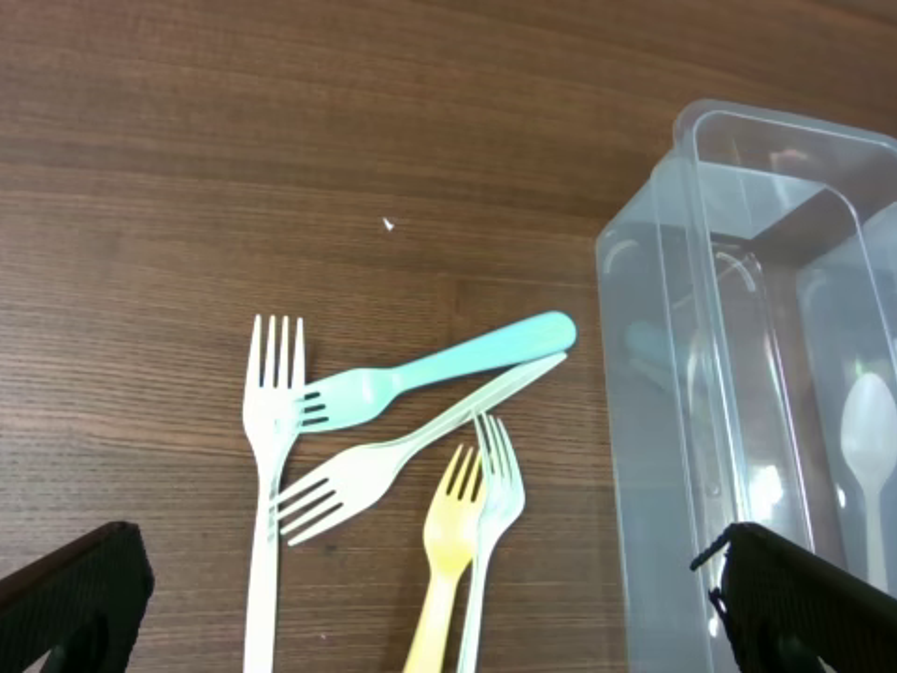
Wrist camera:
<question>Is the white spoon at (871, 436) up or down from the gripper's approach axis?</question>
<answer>down</answer>
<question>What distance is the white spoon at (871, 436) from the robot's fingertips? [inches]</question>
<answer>12.5</answer>
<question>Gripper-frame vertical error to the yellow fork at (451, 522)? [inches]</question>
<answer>down: 4.9</answer>
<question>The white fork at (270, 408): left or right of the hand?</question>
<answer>left</answer>
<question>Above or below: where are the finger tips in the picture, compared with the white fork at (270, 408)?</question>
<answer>below</answer>
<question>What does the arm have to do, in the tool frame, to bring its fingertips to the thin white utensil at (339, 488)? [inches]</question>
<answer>left: 1.7 / down: 4.2 / forward: 5.6</answer>
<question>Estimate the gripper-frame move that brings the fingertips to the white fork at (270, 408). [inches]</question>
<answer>left: 2.9 / down: 3.0 / forward: 6.3</answer>
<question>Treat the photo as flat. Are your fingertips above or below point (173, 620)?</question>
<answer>above</answer>
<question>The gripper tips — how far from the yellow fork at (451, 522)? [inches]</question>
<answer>7.3</answer>
